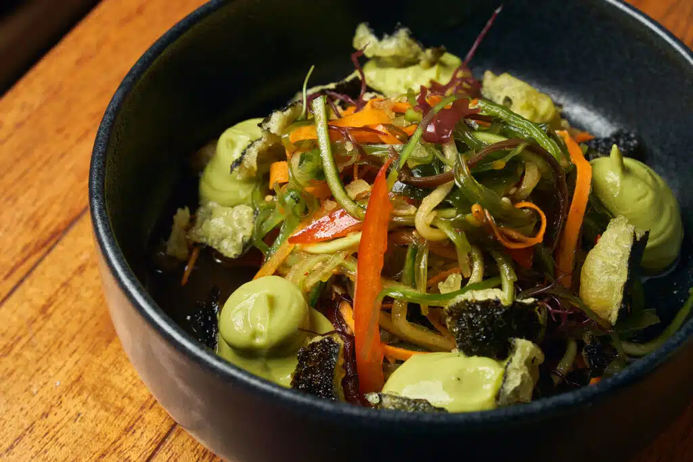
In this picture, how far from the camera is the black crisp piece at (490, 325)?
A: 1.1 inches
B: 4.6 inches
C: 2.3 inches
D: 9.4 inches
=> D: 9.4 inches
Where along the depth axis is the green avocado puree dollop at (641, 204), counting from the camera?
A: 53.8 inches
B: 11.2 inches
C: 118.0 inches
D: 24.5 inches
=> B: 11.2 inches
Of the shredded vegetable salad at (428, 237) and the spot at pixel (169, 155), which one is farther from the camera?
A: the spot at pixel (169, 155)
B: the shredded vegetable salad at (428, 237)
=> A: the spot at pixel (169, 155)
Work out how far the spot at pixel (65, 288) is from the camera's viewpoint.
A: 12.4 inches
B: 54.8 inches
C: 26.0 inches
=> A: 12.4 inches
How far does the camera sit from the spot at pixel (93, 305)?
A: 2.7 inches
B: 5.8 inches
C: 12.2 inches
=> C: 12.2 inches
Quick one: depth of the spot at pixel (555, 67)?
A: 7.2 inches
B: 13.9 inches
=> B: 13.9 inches
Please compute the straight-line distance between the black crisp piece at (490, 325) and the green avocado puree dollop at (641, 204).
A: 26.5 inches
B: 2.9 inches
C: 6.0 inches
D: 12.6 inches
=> B: 2.9 inches
